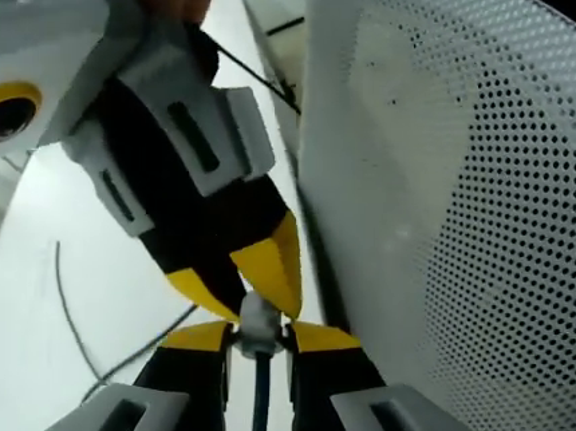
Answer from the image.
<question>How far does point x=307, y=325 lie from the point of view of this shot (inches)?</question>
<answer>around 4 in</answer>
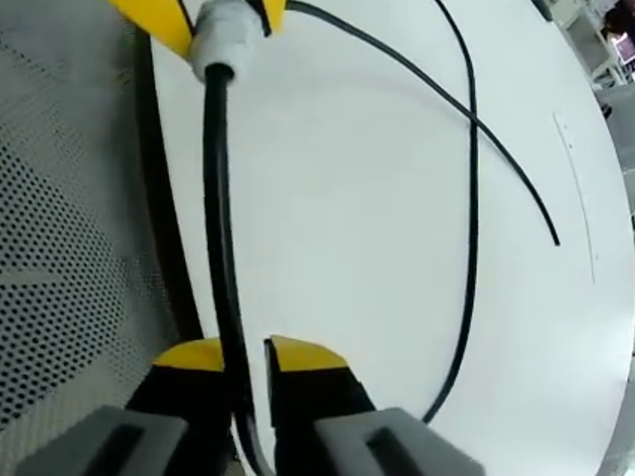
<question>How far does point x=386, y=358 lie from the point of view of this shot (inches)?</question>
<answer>around 8 in</answer>
